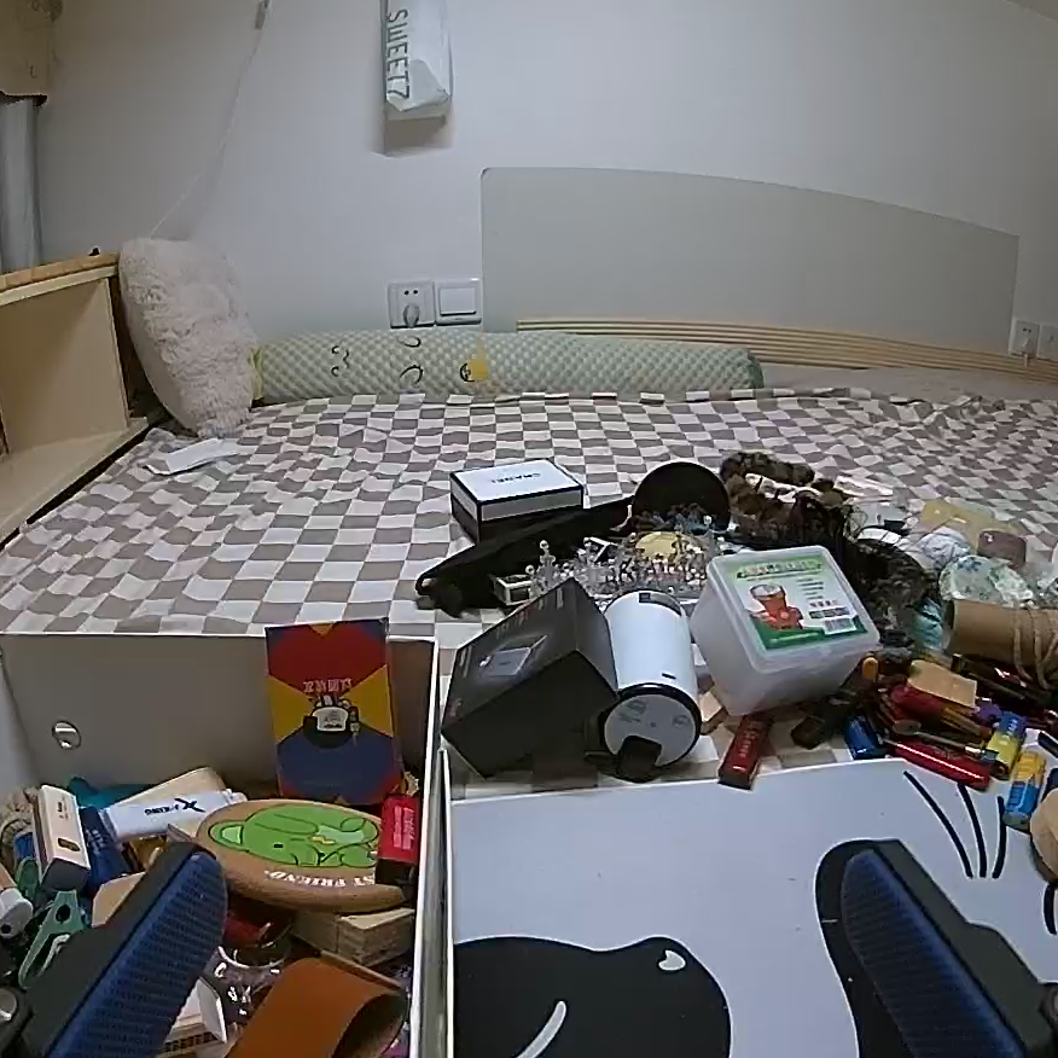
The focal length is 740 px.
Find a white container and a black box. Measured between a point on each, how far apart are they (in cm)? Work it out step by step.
White container: pixel (779, 628), depth ≈ 44.3 cm
Black box: pixel (524, 687), depth ≈ 42.2 cm
Gap across the image ≈ 16.2 cm
Depth gap = 44.3 − 42.2 = 2.1 cm
Total distance = √(gap across the image² + depth gap²) = √(16.2² + 2.1²) = 16.3 cm
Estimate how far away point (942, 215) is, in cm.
119.3
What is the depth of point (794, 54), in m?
1.026
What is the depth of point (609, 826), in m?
0.408
